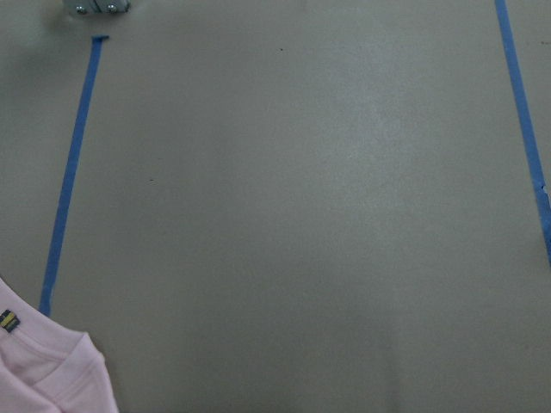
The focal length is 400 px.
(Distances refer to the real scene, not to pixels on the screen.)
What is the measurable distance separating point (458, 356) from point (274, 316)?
136 millimetres

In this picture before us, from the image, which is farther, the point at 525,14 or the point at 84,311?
the point at 525,14

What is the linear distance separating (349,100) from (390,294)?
17.7 cm

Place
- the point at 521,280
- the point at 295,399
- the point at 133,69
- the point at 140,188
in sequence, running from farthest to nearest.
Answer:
1. the point at 133,69
2. the point at 140,188
3. the point at 521,280
4. the point at 295,399

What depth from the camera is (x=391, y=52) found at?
1.251ft

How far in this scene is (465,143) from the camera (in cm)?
34.5

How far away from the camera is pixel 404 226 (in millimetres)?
322

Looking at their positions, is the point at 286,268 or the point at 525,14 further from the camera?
the point at 525,14

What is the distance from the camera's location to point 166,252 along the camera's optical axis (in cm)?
32.4

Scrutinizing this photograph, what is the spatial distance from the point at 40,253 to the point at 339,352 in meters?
0.25

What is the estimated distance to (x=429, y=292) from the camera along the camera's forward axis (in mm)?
303

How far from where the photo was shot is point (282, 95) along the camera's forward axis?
0.37 m

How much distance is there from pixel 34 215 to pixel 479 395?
0.38 metres

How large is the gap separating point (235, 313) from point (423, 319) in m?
0.14

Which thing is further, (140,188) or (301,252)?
(140,188)

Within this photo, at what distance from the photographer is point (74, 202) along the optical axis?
1.126ft

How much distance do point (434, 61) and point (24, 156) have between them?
38.9cm

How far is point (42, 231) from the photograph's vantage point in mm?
335

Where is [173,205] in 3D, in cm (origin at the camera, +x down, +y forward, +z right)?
(0.0, 33.8, -8.7)

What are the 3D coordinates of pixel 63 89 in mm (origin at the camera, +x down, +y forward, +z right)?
(-113, 385, -207)

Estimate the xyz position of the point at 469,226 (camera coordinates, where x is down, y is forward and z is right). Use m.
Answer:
(0.017, 0.319, 0.155)

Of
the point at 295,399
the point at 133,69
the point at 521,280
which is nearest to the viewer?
the point at 295,399

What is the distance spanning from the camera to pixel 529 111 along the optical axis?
0.35 m
